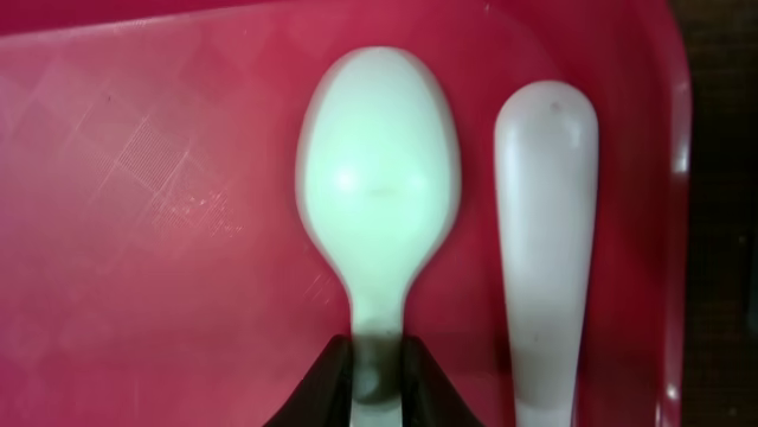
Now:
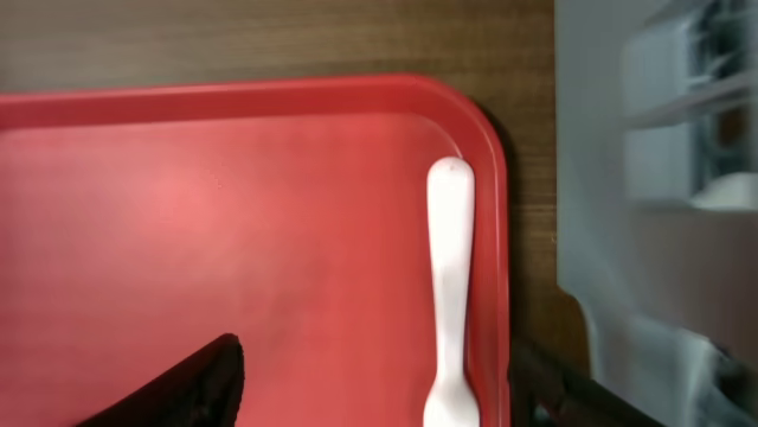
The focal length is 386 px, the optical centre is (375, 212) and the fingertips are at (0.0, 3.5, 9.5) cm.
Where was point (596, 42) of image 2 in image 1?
out of view
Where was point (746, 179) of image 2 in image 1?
out of view
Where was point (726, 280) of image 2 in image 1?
out of view
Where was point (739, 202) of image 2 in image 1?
out of view
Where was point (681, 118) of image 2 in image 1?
out of view
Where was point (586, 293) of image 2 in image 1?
out of view
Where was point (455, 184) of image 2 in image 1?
[559, 139]
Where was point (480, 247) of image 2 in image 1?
[611, 282]
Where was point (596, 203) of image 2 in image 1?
out of view
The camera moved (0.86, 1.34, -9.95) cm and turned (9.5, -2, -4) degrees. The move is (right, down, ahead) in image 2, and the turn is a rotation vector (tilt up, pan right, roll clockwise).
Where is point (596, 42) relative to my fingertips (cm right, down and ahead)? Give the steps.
In image 1: out of view, so can't triangulate
Depth by eye ≈ 15.1 cm
Right of the camera ≈ 8.8 cm
Down from the camera ≈ -6.8 cm
From the fingertips = (right, down, depth) - fingertips = (8.8, -6.8, 15.1) - (0.0, 3.5, 9.5) = (8.8, -10.3, 5.6) cm
Between the fingers? no
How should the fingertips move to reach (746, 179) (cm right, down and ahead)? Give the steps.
In image 1: out of view, so can't triangulate
Depth by eye ≈ 9.2 cm
Right of the camera = (x - centre x) × depth / focal length = (746 - 375) × 9.2 / 386 = 8.8 cm
Down from the camera = (y - centre y) × depth / focal length = (179 - 212) × 9.2 / 386 = -0.8 cm
From the fingertips = (right, down, depth) - fingertips = (8.8, -0.8, 9.2) - (0.0, 3.5, 9.5) = (8.8, -4.3, -0.3) cm
Between the fingers? no
